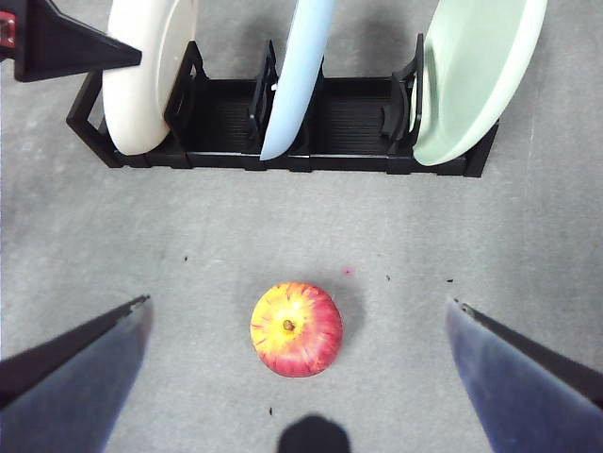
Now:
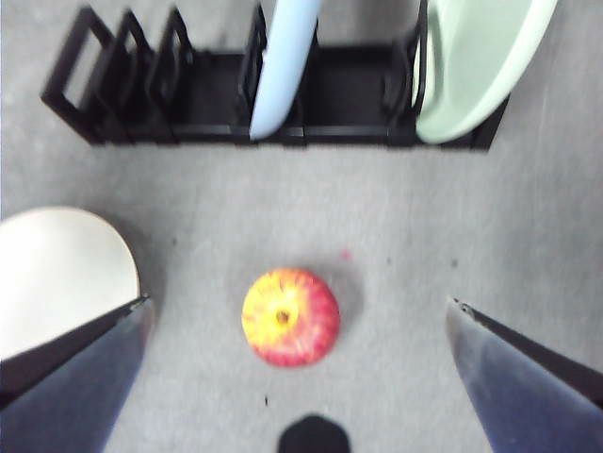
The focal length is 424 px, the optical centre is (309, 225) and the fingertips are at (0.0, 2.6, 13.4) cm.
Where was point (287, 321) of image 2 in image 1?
[293, 329]
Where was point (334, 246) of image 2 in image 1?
[336, 264]
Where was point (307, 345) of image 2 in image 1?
[312, 353]
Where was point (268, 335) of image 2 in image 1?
[275, 342]
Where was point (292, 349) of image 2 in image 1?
[298, 356]
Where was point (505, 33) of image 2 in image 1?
[492, 68]
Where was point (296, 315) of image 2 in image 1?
[302, 324]
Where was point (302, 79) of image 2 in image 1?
[309, 108]
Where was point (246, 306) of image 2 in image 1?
[254, 315]
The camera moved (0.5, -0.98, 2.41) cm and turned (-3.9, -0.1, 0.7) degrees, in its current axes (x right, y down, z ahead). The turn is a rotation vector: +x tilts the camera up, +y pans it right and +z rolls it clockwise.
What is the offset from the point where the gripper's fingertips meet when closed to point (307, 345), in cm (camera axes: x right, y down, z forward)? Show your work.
In image 1: (312, 353)
Lens distortion: small
Without the rotation = (312, 353) rotated by (3.9, 0.1, -0.7) degrees = (314, 322)
Parallax in y = 322 - 345 = -23 px
Pixels from centre = 322 - 225 = 97 px
Depth = (focal length * move down - pixels from centre * move ahead) / parallax = (424 * (-0.98) - 97 * 2.41) / (-23) = (-415.52 - 233.77) / (-23) = -649.29 / (-23) = 28.2 cm
Right of the camera = (x - centre x) * depth / focal length = (307 - 309) * 28.2 / 424 = -0.1 cm
Down from the camera = (y - centre y) * depth / focal length = (345 - 225) * 28.2 / 424 = 8.0 cm
Offset = (right, down, depth) - fingertips = (-0.1, 8.0, 28.2) - (0.0, 2.6, 13.4) = (-0.1, 5.4, 14.8) cm
Between the fingers? no
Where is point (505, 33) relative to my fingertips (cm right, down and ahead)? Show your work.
In image 1: (492, 68)
Lens distortion: small
Without the rotation = (492, 68) rotated by (3.9, 0.1, -0.7) degrees = (496, 32)
Parallax in x = 496 - 505 = -9 px, too small to triangulate
Estimated depth ~ 26.6 cm
Right of the camera ~ 12.2 cm
Down from the camera ~ -11.9 cm
Offset = (right, down, depth) - fingertips = (12.2, -11.9, 26.6) - (0.0, 2.6, 13.4) = (12.2, -14.5, 13.2) cm
Between the fingers? no
